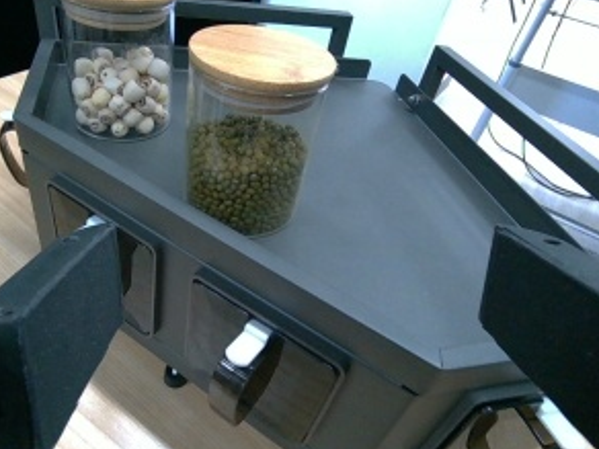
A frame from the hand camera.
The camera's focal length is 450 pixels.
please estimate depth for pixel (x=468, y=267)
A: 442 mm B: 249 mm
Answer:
B: 249 mm
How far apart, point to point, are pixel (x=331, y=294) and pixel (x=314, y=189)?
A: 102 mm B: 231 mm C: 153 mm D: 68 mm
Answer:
A: 102 mm
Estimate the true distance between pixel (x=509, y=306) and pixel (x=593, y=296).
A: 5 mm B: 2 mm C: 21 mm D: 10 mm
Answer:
C: 21 mm
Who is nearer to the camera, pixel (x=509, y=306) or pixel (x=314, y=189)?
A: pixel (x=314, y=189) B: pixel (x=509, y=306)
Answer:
B: pixel (x=509, y=306)
